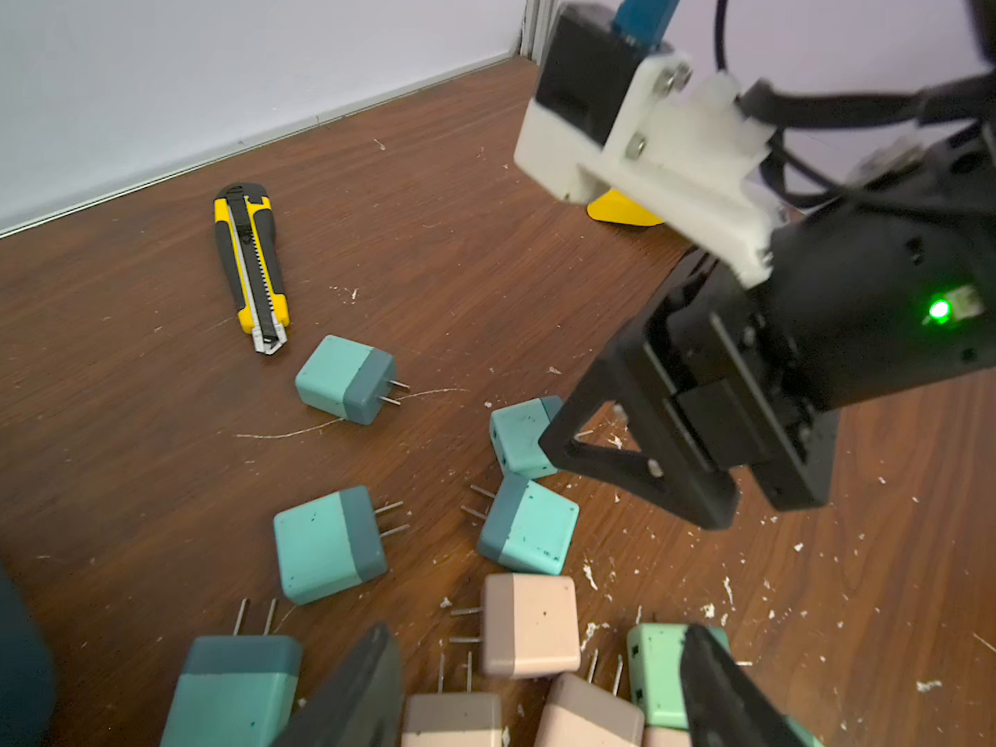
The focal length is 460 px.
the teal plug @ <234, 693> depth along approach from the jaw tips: 4.9cm
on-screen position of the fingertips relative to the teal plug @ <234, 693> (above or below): above
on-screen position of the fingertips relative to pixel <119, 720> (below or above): above
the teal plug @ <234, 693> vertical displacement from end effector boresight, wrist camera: down by 10.4cm
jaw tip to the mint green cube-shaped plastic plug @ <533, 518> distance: 15.3cm
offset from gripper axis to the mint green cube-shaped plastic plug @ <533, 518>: right by 0.1cm, then down by 8.9cm
